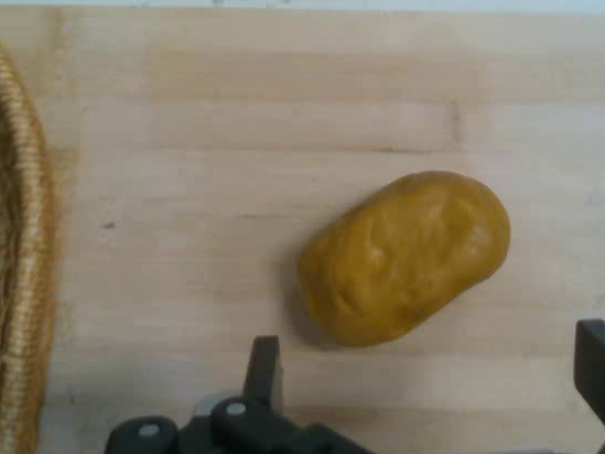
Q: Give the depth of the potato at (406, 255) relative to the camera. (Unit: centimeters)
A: Its depth is about 25.8cm.
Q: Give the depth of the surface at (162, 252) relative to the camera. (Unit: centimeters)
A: Its depth is about 30.2cm.
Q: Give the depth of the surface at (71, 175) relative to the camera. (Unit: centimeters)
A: Its depth is about 30.6cm.
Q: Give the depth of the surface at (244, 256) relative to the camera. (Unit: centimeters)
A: Its depth is about 30.3cm.
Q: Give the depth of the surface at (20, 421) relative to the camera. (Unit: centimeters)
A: Its depth is about 23.2cm.
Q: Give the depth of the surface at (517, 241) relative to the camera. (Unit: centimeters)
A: Its depth is about 30.5cm.
